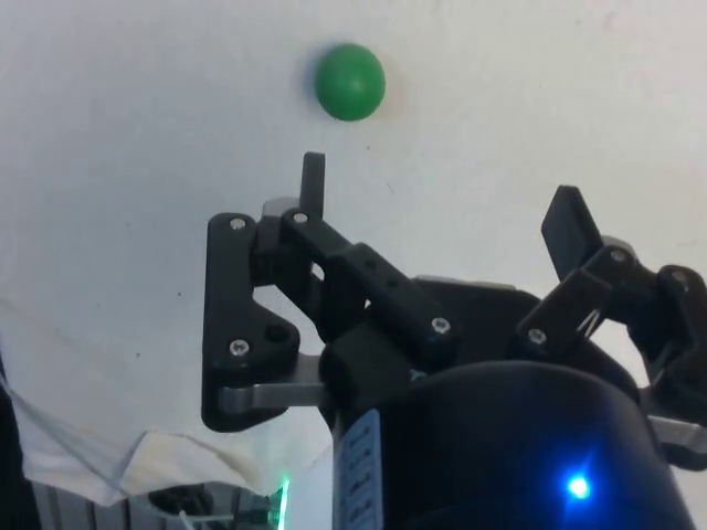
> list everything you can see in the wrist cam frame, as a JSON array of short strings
["black two-fingered gripper", "green ball", "white surface", "blue light on the gripper", "green light near the bottom edge", "thin pale cable", "label on the gripper body"]
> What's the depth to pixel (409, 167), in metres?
0.464
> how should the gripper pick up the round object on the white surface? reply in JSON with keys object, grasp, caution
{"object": "green ball", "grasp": "centre it between the fingers and close on opposite sides at its widest part", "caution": "approach slowly, it could roll if one finger touches first"}
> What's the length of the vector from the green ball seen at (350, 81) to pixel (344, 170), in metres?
0.095
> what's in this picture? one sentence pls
A black two-fingered robot gripper with its jaws open over a white surface, with a green ball lying just beyond the fingers.
